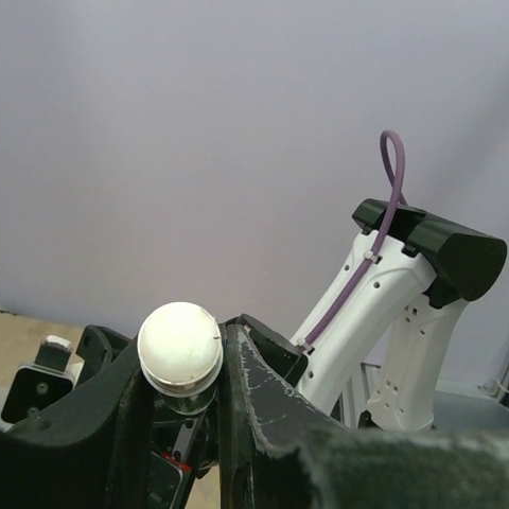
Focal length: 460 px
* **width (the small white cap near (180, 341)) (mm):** 19
